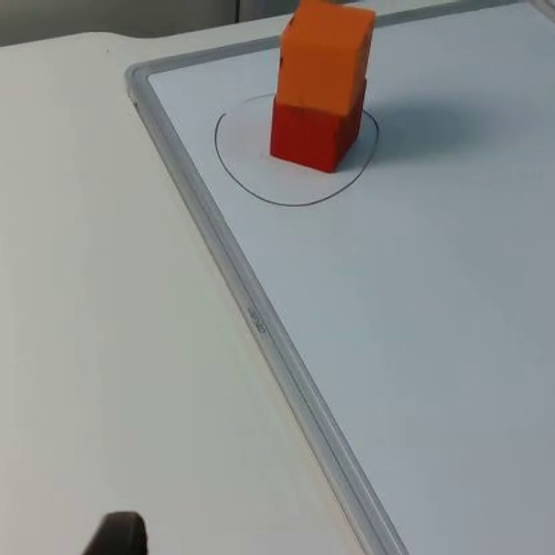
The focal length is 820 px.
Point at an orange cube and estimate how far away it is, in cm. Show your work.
Position in the image: (324, 50)
Endpoints: (281, 48), (366, 64)
Span in the image = √((366 − 281)² + (64 − 48)²) = 86 px
True span ≈ 5.7 cm
Depth = focal length × true span / span in the image = 820 × 5.7 / 86 = 54.3 cm
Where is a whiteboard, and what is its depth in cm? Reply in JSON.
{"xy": [438, 294], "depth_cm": 51.6}
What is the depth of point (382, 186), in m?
0.584
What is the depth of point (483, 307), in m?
0.508
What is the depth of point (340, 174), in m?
0.593
